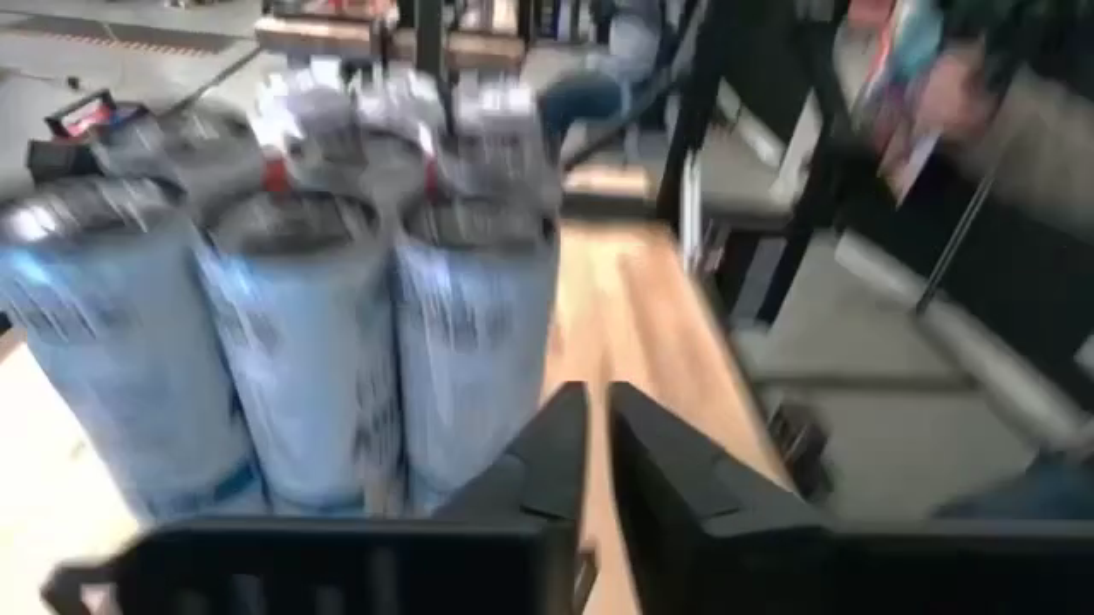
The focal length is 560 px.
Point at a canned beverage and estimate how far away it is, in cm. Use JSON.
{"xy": [294, 253], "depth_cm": 16.2}
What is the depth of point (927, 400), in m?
1.89
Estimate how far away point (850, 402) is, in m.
1.84
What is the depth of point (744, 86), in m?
3.92
